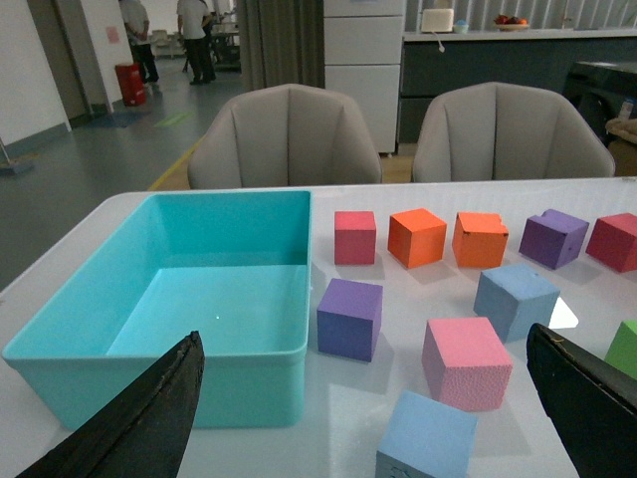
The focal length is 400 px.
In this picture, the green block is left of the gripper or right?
right
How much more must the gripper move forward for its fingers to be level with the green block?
0.201 meters
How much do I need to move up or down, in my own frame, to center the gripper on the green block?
0.214 meters down
